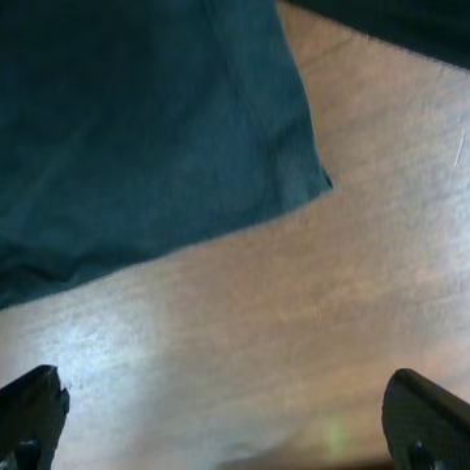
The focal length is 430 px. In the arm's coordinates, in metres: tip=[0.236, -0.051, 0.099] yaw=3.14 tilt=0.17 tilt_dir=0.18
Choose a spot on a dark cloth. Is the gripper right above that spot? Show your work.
Dark cloth: at (54, 137)
Where the gripper would land: (266, 204)
Offset right in the image ≈ -0.099 m
Offset up in the image ≈ 0.027 m
Image right, in the arm's axes = (cos(yaw), sin(yaw)) = (cos(3.14), sin(3.14)) = (-1.000, 0.002)
Image up, in the arm's axes = (-sin(yaw), cos(yaw)) = (-0.002, -1.000)
Move = offset right × image right + offset up × image up = -0.099 × (-1.000, 0.002) + 0.027 × (-0.002, -1.000) = (0.099, -0.027) m
Target = tip + move = (0.236, -0.051) + (0.099, -0.027) = (0.335, -0.078) m
Distance to move = √(0.099² + (-0.027)²) = 0.103 m
Lined up (within 0.02 m)? 0.103 ≥ 0.02, so no
